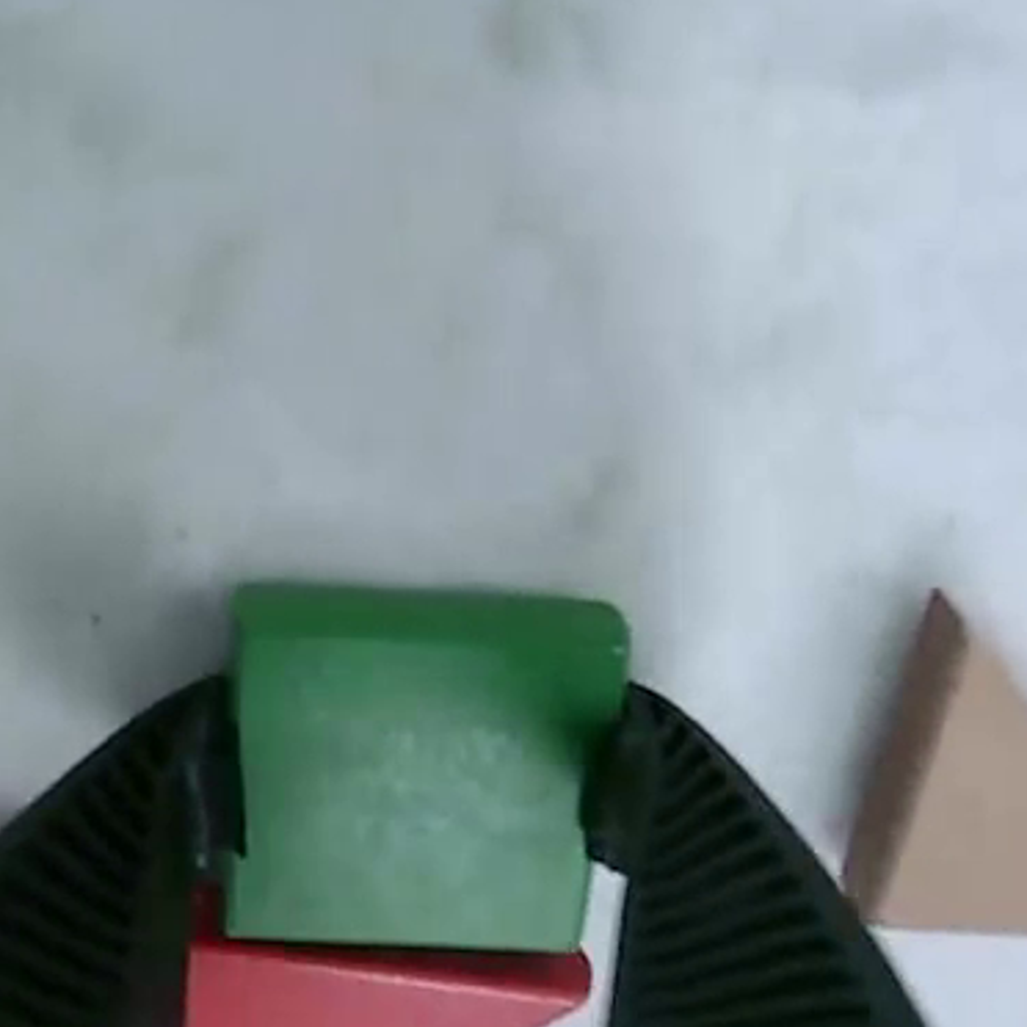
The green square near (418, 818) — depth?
About 11.4 cm.
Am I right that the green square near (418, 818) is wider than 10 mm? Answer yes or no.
Yes.
